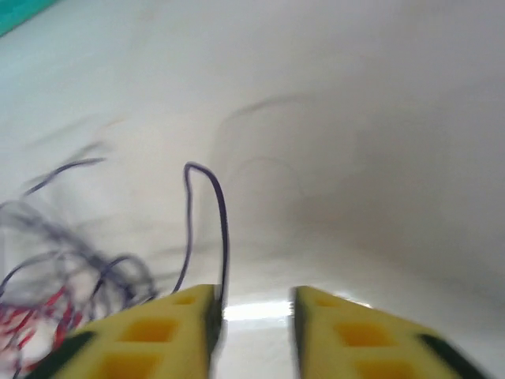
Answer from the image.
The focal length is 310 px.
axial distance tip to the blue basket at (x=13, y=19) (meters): 0.097
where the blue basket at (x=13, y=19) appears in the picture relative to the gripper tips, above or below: above
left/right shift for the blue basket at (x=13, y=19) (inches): left: 4.6
